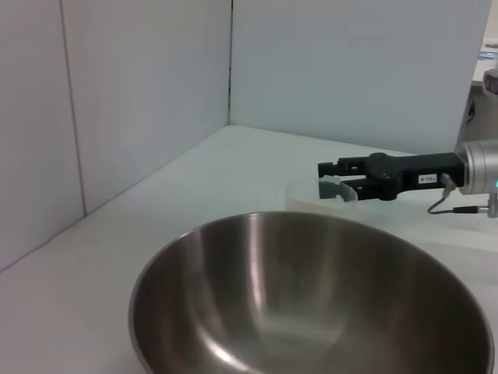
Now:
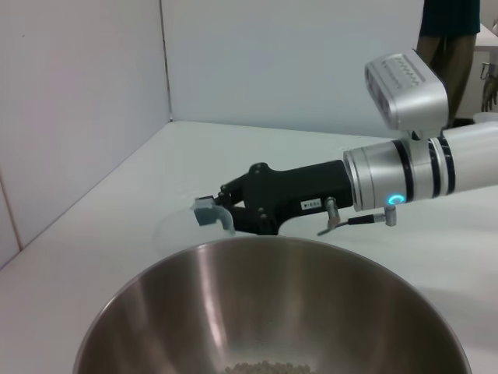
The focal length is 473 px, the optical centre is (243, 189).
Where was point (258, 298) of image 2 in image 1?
[302, 267]
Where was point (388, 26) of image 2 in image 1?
[447, 48]
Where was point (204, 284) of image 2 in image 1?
[253, 247]
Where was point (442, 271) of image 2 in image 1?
[482, 275]
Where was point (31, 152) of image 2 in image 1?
[107, 128]
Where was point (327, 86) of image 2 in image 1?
[382, 103]
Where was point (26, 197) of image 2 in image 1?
[98, 168]
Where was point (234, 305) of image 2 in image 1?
[279, 272]
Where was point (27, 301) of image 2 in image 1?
[90, 255]
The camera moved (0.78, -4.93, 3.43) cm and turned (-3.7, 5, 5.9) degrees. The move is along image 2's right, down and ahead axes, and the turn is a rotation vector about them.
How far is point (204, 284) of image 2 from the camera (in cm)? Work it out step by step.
Same point in image 1: (253, 247)
Lens distortion: small
Corrected for the turn = (253, 247) rotated by (3.7, -5, -5.9) degrees = (216, 217)
Disparity in y = 217 − 284 = -67 px
Pixels from centre = 217 − 189 = 28 px
Depth = (focal length × move down − pixels from centre × move ahead) ÷ disparity = (473 × (-4.93) − 28 × 3.43) ÷ (-67) = (-2331.89 − 96.04) ÷ (-67) = -2427.93 ÷ (-67) = 36.2 cm
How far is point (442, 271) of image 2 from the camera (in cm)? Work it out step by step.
Same point in image 1: (482, 275)
Lens distortion: small
Corrected for the turn = (482, 275) rotated by (3.7, -5, -5.9) degrees = (436, 219)
Disparity in y = 219 − 271 = -52 px
Pixels from centre = 219 − 189 = 30 px
Depth = (focal length × move down − pixels from centre × move ahead) ÷ disparity = (473 × (-4.93) − 30 × 3.43) ÷ (-52) = (-2331.89 − 102.9) ÷ (-52) = -2434.79 ÷ (-52) = 46.8 cm
